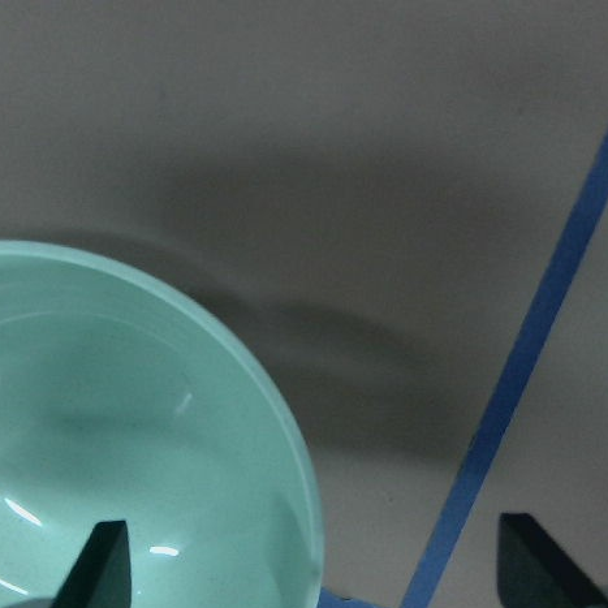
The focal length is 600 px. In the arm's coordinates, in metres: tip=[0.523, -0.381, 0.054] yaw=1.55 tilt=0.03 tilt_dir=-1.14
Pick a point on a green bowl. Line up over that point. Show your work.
Green bowl: pixel (38, 443)
Spot straight below the gripper: (309, 531)
Error right in the image ≈ -0.088 m
Error up in the image ≈ 0.011 m
Image right, in the arm's axes = (cos(yaw), sin(yaw)) = (cos(1.55), sin(1.55)) = (0.021, 1.000)
Image up, in the arm's axes = (-sin(yaw), cos(yaw)) = (-1.000, 0.021)
Move = error right × image right + error up × image up = -0.088 × (0.021, 1.000) + 0.011 × (-1.000, 0.021) = (-0.013, -0.088) m
Target = tip + move = (0.523, -0.381) + (-0.013, -0.088) = (0.510, -0.469) m
Length of the move = √((-0.013)² + (-0.088)²) = 0.089 m
Lined up before the move (within 0.02 m)? 0.089 ≥ 0.02, so no
